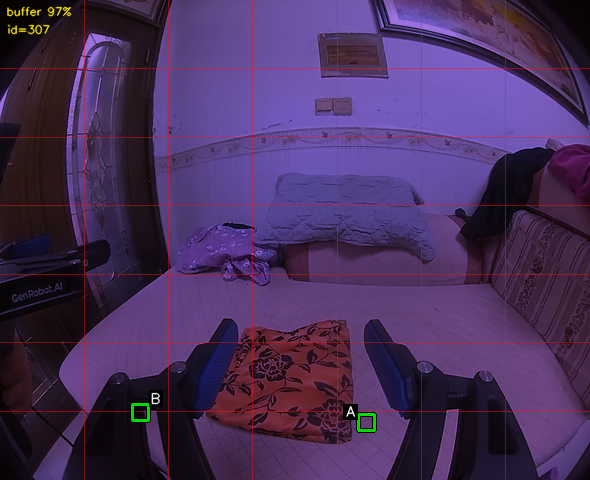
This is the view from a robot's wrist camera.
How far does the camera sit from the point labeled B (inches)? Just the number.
2.4
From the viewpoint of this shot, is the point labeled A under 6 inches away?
No
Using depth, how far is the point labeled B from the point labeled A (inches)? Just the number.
14.6
